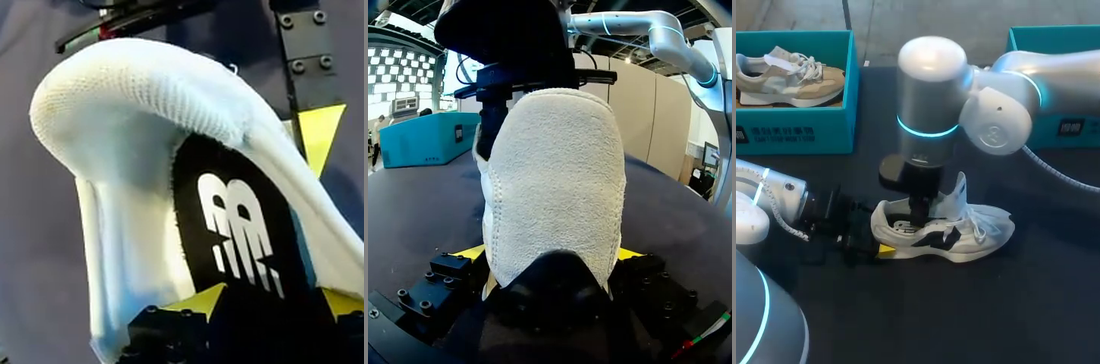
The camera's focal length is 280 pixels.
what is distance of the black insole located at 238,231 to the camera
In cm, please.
10.9 centimetres

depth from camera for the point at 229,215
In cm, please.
11.0 centimetres

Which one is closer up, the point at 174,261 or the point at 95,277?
the point at 95,277

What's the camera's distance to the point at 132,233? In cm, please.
10.7 centimetres

